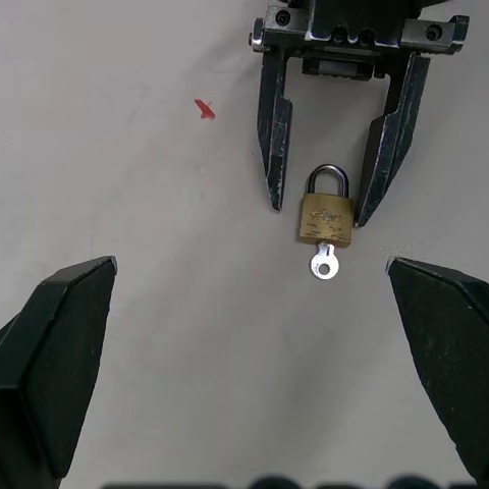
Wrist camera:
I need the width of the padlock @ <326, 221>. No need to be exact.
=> 2cm
